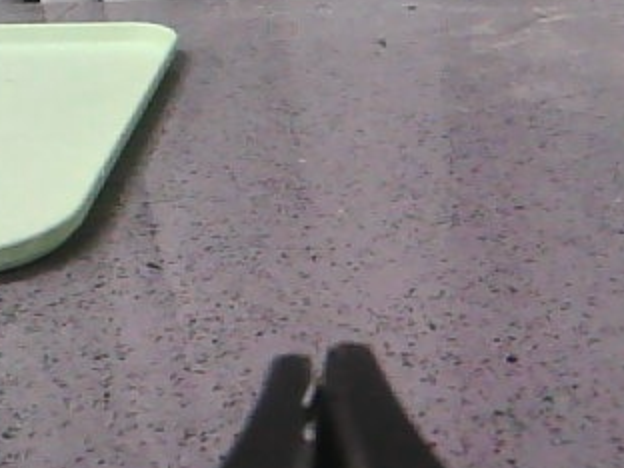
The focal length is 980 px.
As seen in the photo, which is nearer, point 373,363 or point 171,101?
point 373,363

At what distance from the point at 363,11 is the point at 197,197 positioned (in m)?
0.273

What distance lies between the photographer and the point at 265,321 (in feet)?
0.996

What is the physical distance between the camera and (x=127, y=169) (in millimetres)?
406

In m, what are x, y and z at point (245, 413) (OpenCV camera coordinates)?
(-0.018, 0.047, 0.266)

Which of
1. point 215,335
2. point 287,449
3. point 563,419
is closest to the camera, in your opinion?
point 287,449

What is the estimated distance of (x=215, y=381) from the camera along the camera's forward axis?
278 millimetres

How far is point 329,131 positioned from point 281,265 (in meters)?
0.119

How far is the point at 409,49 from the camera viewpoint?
53.6cm

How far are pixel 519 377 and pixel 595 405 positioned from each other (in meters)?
0.021

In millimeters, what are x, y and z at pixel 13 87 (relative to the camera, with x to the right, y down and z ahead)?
(-151, -74, 494)

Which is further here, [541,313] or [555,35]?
[555,35]

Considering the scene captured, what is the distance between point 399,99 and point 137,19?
0.223 metres

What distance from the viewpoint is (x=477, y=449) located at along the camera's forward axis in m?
0.249

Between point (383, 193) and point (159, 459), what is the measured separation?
0.160 m

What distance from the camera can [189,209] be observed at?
1.222 feet

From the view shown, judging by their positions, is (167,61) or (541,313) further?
(167,61)

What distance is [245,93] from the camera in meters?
0.485

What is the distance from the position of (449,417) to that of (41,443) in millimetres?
105

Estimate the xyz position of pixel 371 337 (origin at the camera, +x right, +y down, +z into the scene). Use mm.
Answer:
(17, 30, 294)

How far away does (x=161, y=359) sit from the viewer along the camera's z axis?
11.33 inches

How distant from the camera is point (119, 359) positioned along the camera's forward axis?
0.947ft

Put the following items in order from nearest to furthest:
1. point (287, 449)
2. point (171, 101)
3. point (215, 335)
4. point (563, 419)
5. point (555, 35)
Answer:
point (287, 449), point (563, 419), point (215, 335), point (171, 101), point (555, 35)
